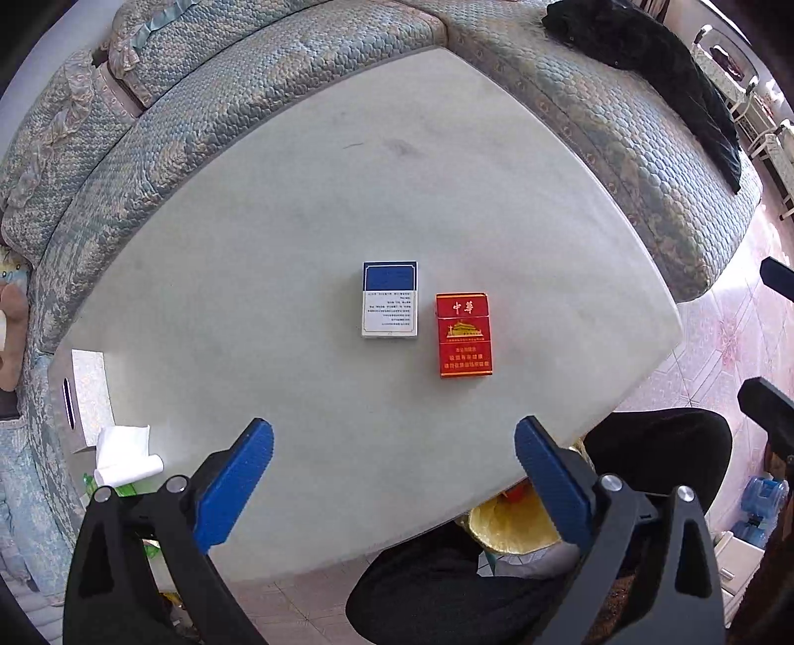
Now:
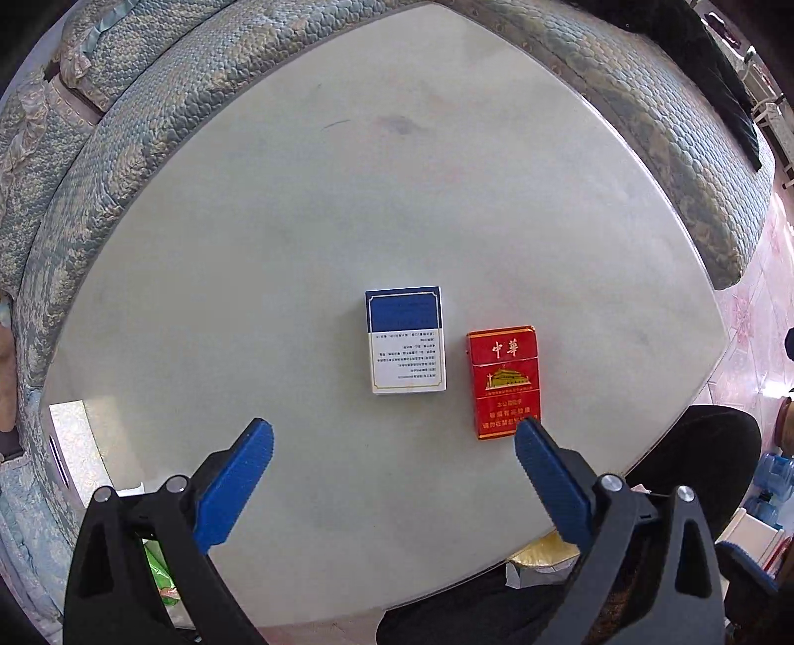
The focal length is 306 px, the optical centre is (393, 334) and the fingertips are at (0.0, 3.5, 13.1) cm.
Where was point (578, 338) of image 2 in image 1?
[531, 309]
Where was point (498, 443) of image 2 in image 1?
[457, 382]
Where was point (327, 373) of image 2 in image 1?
[327, 321]
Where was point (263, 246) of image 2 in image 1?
[286, 228]
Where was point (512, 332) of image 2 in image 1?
[469, 296]
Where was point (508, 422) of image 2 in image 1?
[464, 365]
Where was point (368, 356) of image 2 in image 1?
[361, 308]
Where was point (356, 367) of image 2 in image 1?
[350, 316]
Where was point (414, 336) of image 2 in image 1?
[396, 295]
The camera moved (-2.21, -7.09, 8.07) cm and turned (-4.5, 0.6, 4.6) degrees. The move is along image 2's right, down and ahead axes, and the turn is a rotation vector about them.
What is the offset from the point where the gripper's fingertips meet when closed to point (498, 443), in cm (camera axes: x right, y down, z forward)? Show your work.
In image 1: (457, 382)
Lens distortion: too large to triangulate
Depth by eye ≈ 25.5 cm
Right of the camera ≈ 9.7 cm
Down from the camera ≈ 10.0 cm
From the fingertips = (right, down, depth) - fingertips = (9.7, 10.0, 25.5) - (0.0, 3.5, 13.1) = (9.7, 6.5, 12.4) cm
Is that point where the fingertips would close? no
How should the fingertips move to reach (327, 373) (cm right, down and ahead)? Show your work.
In image 1: (327, 321)
Lens distortion: small
With the camera's turn undone = (327, 321) rotated by (4.5, -0.6, -4.6) degrees = (321, 302)
Disparity in y = 302 - 373 = -71 px
Pixels from centre = 302 - 334 = -32 px
Depth = (focal length · move down - pixels from centre · move ahead) / disparity = (306 · (-7.09) - (-32) · 8.07) / (-71) = (-2169.54 - (-258.24)) / (-71) = -1911.3 / (-71) = 26.9 cm
Right of the camera = (x - centre x) · depth / focal length = (327 - 393) · 26.9 / 306 = -5.8 cm
Down from the camera = (y - centre y) · depth / focal length = (373 - 334) · 26.9 / 306 = 3.4 cm
From the fingertips = (right, down, depth) - fingertips = (-5.8, 3.4, 26.9) - (0.0, 3.5, 13.1) = (-5.8, -0.1, 13.8) cm
Is that point where the fingertips would close? no
